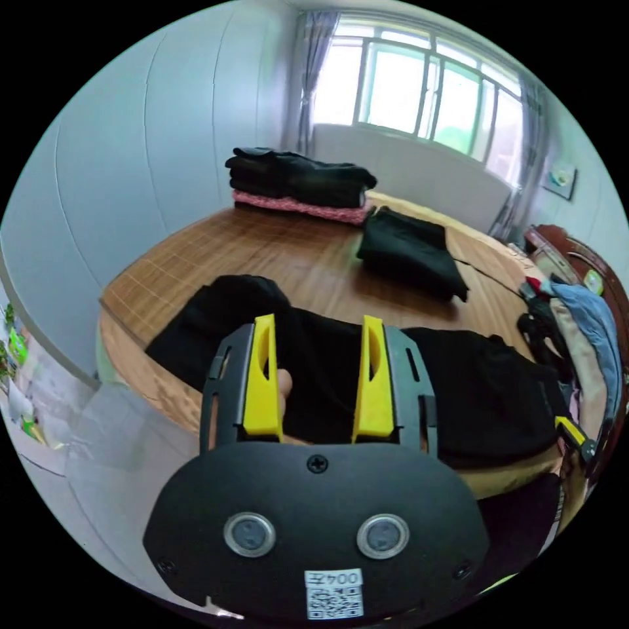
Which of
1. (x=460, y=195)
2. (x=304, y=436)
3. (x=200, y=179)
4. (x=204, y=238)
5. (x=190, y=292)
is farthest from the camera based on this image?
(x=460, y=195)

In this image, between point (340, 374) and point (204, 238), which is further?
point (204, 238)

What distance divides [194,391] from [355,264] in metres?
0.711

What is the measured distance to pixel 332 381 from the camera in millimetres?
396

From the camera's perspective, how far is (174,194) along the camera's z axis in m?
1.219

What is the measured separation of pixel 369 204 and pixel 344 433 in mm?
1130

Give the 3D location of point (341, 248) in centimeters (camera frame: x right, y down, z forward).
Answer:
(11.6, -33.5, 81.4)

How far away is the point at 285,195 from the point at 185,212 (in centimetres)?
133.3

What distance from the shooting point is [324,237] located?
0.873 metres

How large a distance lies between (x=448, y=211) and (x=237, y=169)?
11.518ft

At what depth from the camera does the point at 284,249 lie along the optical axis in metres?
0.765

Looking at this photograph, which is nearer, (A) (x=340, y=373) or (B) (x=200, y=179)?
(A) (x=340, y=373)

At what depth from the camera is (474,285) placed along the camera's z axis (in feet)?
2.552

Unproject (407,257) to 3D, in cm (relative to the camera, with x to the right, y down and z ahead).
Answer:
(33.2, -22.9, 60.1)

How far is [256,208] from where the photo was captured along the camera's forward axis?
1066 mm

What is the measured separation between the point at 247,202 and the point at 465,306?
1358 mm

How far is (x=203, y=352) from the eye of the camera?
40.7 centimetres

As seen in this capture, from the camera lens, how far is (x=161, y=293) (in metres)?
0.517

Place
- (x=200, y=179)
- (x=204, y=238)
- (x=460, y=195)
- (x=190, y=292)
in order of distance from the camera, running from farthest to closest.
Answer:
(x=460, y=195) > (x=200, y=179) > (x=204, y=238) > (x=190, y=292)

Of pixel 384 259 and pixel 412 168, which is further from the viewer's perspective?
pixel 412 168

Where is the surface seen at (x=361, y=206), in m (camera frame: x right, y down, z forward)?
(0.254, -0.641, 0.899)

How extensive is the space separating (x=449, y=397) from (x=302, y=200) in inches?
44.64

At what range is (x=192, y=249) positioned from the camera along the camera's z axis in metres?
0.698
